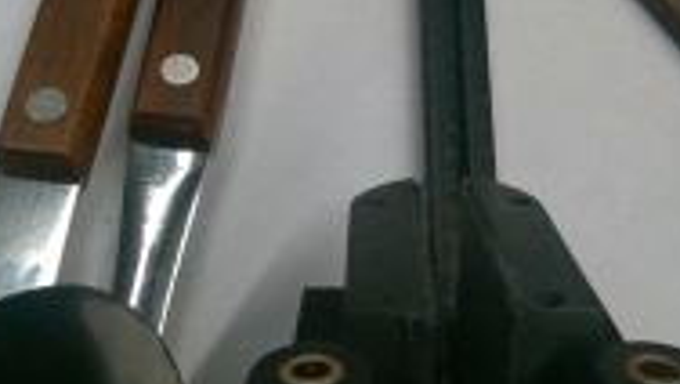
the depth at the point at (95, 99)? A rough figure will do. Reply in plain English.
About 120 millimetres.
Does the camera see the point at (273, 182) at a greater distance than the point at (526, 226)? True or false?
true
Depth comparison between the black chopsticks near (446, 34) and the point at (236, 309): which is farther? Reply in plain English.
The farther one is the black chopsticks near (446, 34).
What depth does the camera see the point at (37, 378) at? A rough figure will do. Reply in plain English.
The depth is 75 millimetres.
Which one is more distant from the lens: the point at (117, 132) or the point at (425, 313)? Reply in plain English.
The point at (117, 132) is farther.
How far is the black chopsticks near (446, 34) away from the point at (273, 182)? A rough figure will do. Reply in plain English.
roughly 43 millimetres
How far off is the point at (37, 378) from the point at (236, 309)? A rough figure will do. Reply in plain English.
Looks like 42 millimetres.
